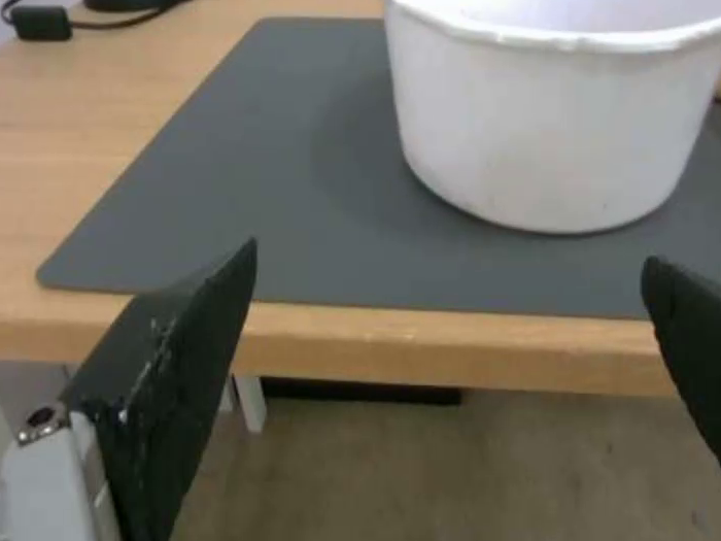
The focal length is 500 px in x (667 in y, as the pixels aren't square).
The bowl near (563, 73) lies at roughly 22.4 cm from the camera.
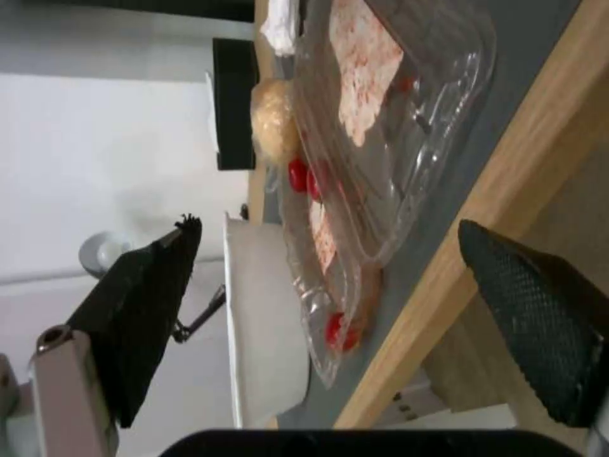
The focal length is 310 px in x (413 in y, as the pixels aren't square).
The spot at pixel (171, 52) lies at roughly 82.2 cm from the camera.
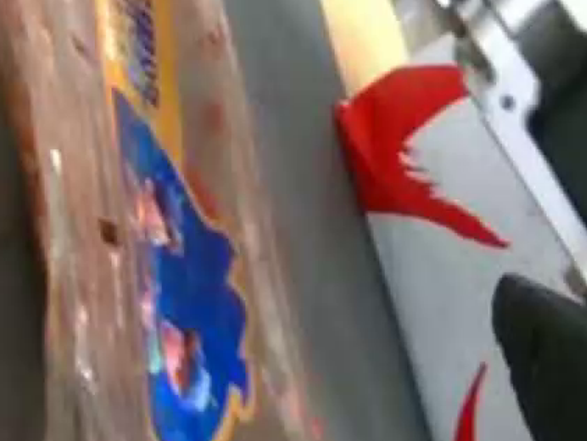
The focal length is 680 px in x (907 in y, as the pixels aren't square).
The spot at pixel (314, 261) lies at roughly 33.9 cm from the camera.
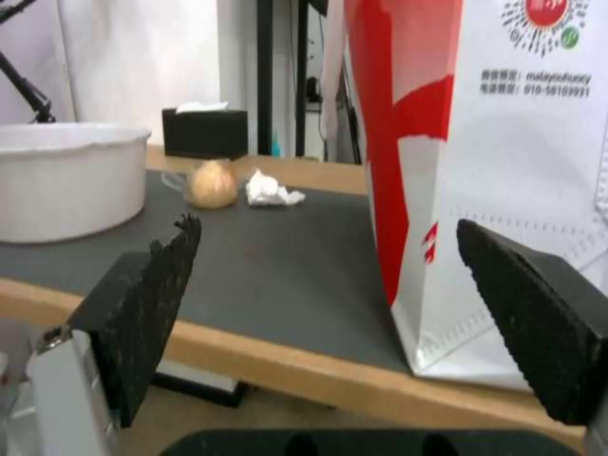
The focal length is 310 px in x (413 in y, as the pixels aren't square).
The black tissue box near (204, 132) lies at roughly 80.7 cm from the camera.
